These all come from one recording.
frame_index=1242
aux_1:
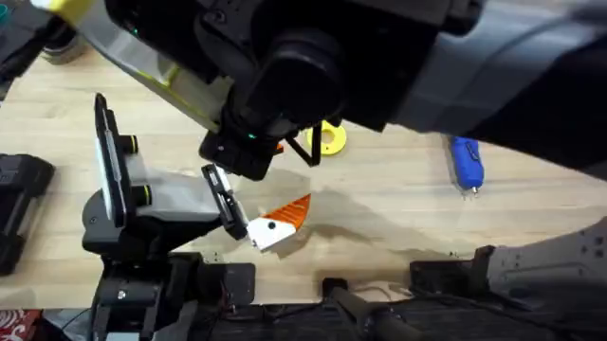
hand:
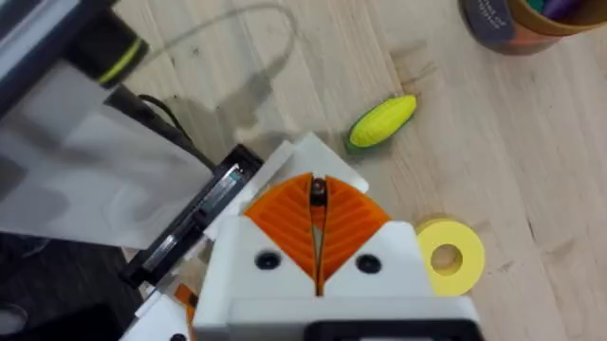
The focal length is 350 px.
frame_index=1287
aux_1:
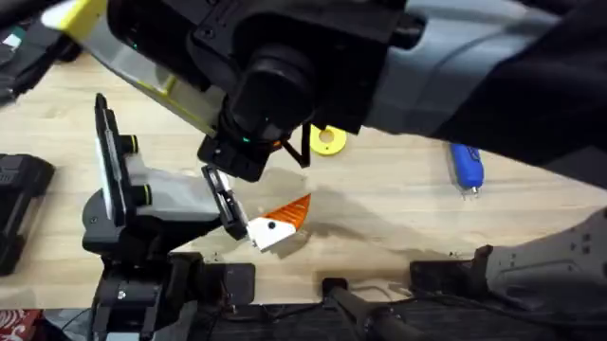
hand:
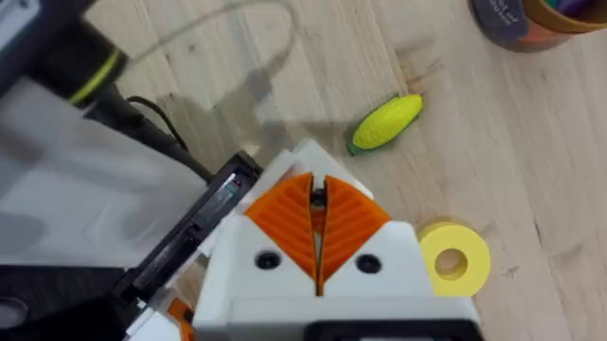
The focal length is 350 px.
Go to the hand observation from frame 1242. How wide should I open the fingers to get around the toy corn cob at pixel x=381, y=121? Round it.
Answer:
3 cm
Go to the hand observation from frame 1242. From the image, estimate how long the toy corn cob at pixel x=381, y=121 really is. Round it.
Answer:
9 cm
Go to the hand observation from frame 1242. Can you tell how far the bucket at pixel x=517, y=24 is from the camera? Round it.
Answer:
32 cm
